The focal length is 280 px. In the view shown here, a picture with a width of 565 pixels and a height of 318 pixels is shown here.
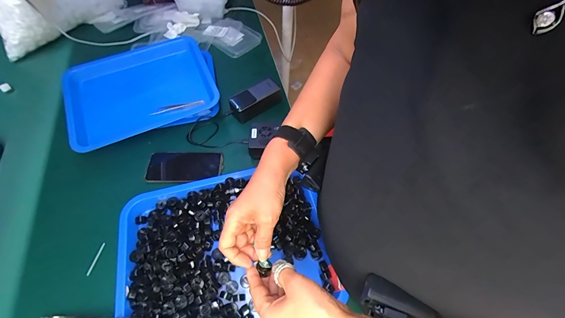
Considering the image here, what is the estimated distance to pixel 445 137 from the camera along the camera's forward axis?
17.7cm

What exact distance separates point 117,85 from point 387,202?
711 mm

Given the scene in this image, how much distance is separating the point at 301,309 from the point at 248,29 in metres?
0.819

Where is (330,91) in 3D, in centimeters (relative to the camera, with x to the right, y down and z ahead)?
(6.7, -9.5, 39.4)

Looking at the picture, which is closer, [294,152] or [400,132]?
[400,132]

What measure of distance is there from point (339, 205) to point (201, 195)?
1.100ft

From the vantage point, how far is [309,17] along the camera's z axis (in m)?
1.524

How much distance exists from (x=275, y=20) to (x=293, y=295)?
37.58 inches

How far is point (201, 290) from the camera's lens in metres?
0.478

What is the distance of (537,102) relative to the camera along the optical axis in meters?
0.148

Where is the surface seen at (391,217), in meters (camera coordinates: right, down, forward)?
(0.095, 0.051, 0.245)

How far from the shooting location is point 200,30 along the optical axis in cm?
85.6

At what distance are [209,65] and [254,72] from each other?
0.413 ft

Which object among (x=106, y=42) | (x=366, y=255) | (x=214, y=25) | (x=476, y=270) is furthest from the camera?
(x=214, y=25)

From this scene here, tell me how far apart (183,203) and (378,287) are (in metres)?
0.405

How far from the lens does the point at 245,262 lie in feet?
1.177

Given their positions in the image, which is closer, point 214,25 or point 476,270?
point 476,270

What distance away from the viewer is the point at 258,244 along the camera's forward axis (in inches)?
14.28

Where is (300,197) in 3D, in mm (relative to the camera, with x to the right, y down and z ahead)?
(38, 80, 585)

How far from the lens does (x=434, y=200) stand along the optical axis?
0.195 m

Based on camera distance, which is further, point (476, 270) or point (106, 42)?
point (106, 42)

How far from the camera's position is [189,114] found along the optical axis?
641mm

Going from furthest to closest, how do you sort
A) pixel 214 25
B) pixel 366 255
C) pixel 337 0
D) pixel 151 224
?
pixel 337 0 > pixel 214 25 > pixel 151 224 > pixel 366 255
